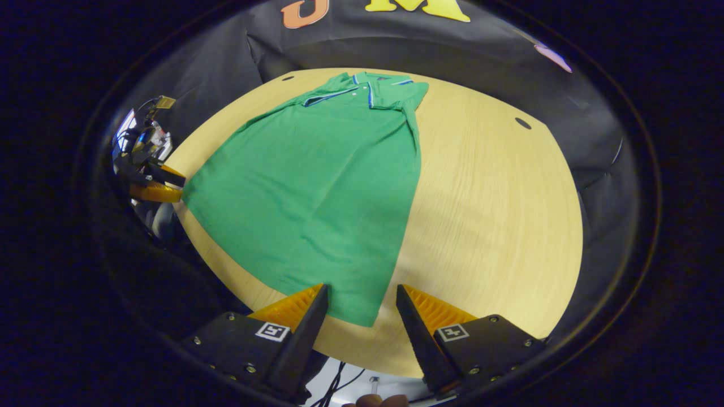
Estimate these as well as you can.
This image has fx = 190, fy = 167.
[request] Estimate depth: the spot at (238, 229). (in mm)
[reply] 181mm
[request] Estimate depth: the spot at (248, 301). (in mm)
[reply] 139mm
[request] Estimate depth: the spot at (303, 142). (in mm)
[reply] 251mm
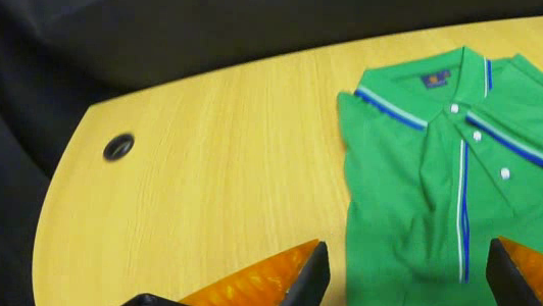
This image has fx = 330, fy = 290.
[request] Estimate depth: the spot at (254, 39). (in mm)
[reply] 448mm
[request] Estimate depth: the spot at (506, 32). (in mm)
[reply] 351mm
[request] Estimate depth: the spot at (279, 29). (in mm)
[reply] 434mm
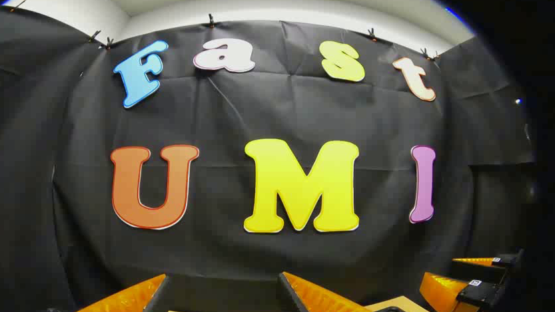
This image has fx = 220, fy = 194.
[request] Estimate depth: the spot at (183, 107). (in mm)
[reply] 632mm
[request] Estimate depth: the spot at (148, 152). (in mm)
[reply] 565mm
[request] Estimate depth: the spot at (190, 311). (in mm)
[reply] 437mm
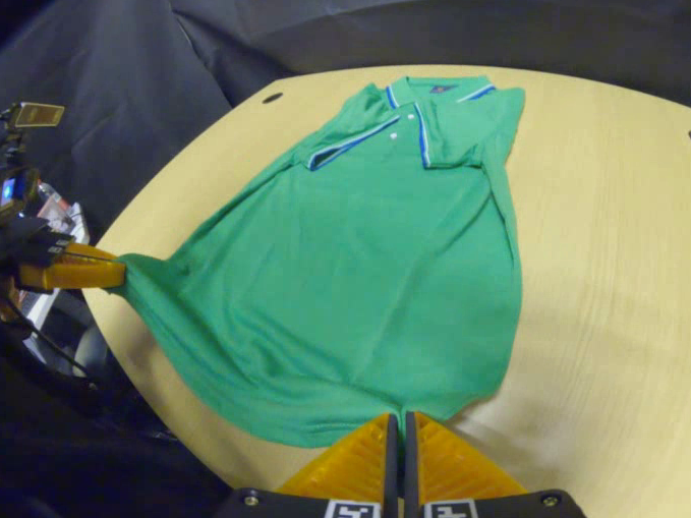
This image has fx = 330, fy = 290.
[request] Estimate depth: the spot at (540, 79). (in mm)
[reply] 403mm
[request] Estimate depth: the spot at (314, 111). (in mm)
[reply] 541mm
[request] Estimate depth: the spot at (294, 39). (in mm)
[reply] 634mm
